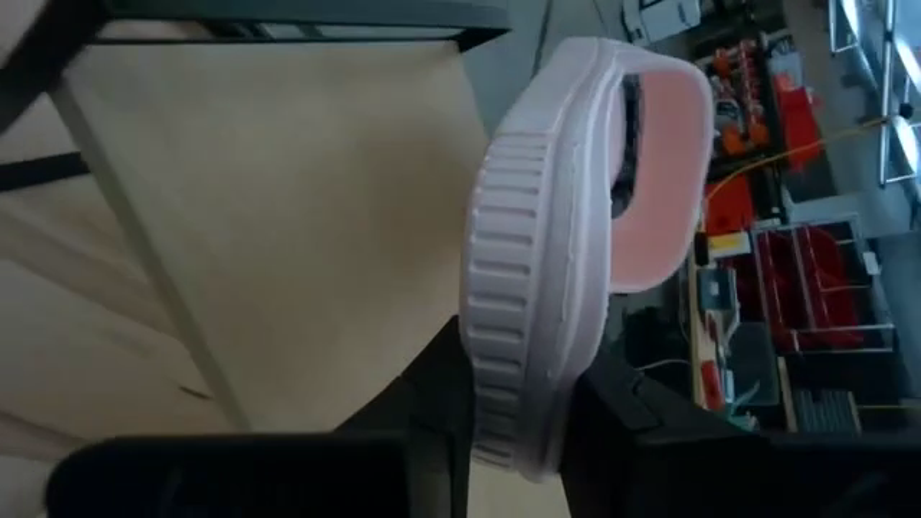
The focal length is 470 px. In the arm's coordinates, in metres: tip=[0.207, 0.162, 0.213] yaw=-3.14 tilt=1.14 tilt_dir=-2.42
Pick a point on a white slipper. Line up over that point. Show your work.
White slipper: pixel (551, 256)
Spot straight below the gripper: (296, 359)
Error right in the image ≈ -0.028 m (measured in the arm's xy plane; from this camera angle, the point appears right of the landing spot)
Error up in the image ≈ 0.011 m
Image right, in the arm's axes = (cos(yaw), sin(yaw)) = (cos(-3.14), sin(-3.14)) = (-1.000, -0.002)
Image up, in the arm's axes = (-sin(yaw), cos(yaw)) = (0.002, -1.000)
Move = error right · image right + error up · image up = -0.028 · (-1.000, -0.002) + 0.011 · (0.002, -1.000) = (0.028, -0.011) m
Goal = tip + move = (0.207, 0.162) + (0.028, -0.011) = (0.235, 0.151) m
Distance to move = √(0.028² + (-0.011)²) = 0.030 m
Lined up before the move (within 0.02 m)? 0.030 ≥ 0.02, so no
